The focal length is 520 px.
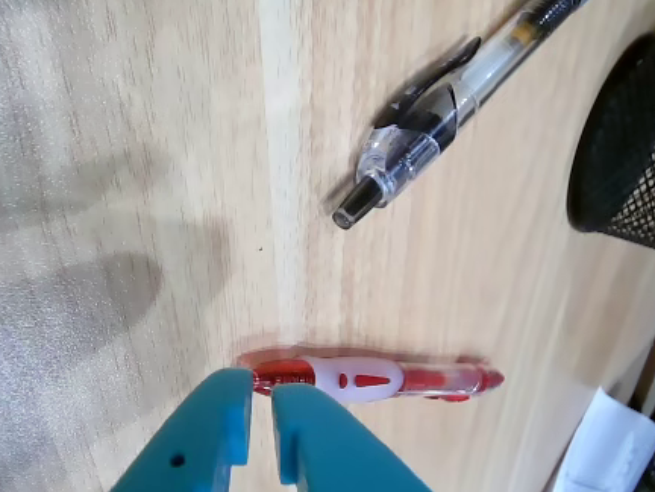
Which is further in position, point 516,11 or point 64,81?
point 516,11

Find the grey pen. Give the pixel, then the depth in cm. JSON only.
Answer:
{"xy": [493, 59], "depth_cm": 21.4}

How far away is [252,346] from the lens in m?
0.18

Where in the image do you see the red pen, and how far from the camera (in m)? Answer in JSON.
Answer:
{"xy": [372, 378], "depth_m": 0.217}

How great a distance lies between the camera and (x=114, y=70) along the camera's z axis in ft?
0.39

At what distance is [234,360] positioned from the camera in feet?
0.59

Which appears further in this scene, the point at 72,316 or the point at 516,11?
the point at 516,11

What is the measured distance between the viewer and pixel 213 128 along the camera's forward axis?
0.470 ft

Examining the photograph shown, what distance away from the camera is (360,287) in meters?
0.22

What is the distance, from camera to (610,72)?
0.32 m

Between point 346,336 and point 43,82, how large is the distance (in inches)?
6.12

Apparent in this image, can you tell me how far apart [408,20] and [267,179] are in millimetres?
75

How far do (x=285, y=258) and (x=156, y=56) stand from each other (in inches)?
3.18

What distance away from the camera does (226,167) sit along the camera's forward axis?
0.15 m

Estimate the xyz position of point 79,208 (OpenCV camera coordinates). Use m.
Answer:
(-0.061, -0.009, 0.121)

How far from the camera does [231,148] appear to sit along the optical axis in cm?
15.0

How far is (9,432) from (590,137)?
1.043 feet

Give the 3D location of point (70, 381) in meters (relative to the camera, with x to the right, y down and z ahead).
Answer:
(-0.070, 0.037, 0.134)

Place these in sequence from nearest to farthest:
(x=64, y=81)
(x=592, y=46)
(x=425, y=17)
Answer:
1. (x=64, y=81)
2. (x=425, y=17)
3. (x=592, y=46)
